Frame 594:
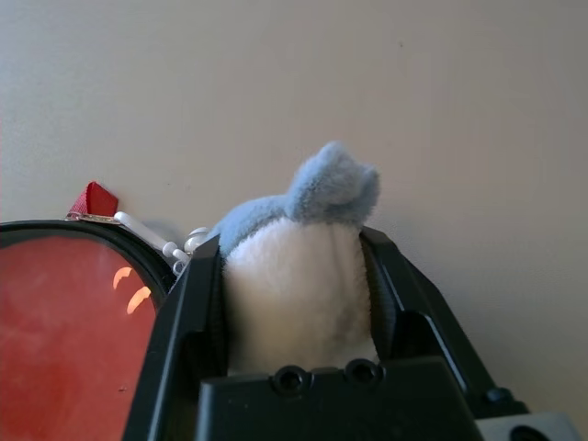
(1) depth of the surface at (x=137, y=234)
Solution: It's roughly 18.9 centimeters from the lens.
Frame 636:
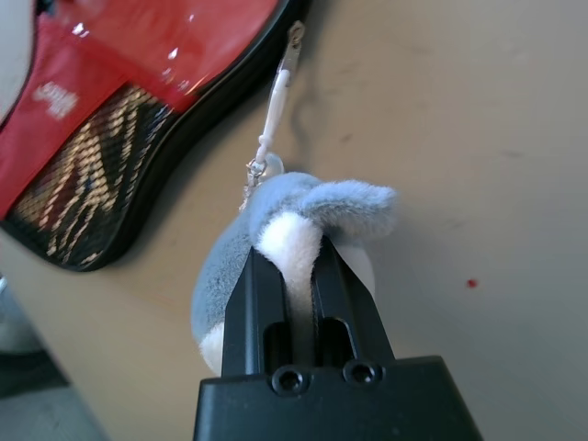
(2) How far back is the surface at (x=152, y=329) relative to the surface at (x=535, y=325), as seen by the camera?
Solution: Estimated 7.2 centimeters.
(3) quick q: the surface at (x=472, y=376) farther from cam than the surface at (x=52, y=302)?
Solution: no
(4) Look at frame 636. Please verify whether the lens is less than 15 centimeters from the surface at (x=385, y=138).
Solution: no
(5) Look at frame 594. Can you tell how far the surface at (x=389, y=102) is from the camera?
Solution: Around 19.2 centimeters.
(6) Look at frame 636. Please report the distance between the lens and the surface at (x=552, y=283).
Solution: Estimated at 17.1 centimeters.
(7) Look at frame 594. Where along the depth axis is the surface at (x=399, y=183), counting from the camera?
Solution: Somewhere near 17.6 centimeters.
